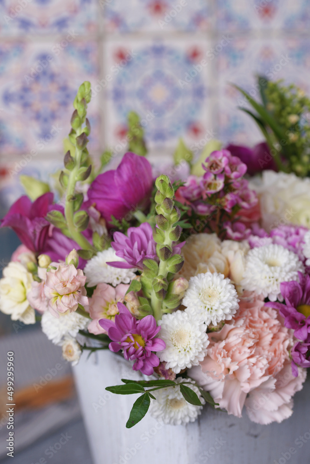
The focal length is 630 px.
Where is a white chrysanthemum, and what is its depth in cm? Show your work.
Pixel: (182, 341)
Edges: (179, 310), (185, 368)
Apparent span = √((185 - 179)² + (368 - 310)²) = 58 px
True span ≈ 3.8 cm
Depth = focal length × true span / apparent span = 630 × 3.8 / 58 = 41.3 cm
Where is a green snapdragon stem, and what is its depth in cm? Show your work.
Pixel: (70, 205)
Edges: (78, 133), (82, 248)
Apparent span = √((82 - 78)² + (248 - 133)²) = 115 px
True span ≈ 7.8 cm
Depth = focal length × true span / apparent span = 630 × 7.8 / 115 = 42.7 cm
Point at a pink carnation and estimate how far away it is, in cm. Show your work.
Pixel: (247, 358)
Edges: (231, 413), (262, 299)
Apparent span = √((262 - 231)² + (413 - 299)²) = 118 px
True span ≈ 7.9 cm
Depth = focal length × true span / apparent span = 630 × 7.9 / 118 = 42.2 cm
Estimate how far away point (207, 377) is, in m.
0.418
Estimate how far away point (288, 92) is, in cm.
60.5
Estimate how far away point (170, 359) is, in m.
0.402
